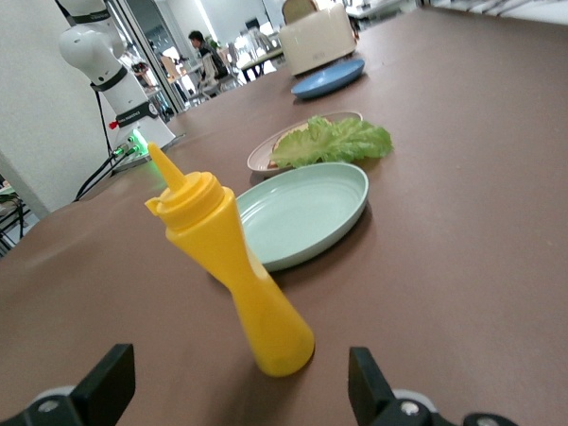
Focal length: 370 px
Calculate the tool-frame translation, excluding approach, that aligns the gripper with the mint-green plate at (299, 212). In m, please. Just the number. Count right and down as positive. 0.050, -0.038
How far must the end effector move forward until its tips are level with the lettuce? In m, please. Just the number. 0.358
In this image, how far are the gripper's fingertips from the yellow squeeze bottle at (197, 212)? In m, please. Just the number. 0.078
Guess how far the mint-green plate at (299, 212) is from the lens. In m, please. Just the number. 0.441
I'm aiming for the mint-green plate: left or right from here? right
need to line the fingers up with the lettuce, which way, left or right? right
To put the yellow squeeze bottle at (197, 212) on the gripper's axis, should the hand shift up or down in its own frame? up
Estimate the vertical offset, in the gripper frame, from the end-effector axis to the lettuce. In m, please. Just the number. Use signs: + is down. -0.132
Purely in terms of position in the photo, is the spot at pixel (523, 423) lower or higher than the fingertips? lower
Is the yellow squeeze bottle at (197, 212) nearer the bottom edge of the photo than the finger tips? no
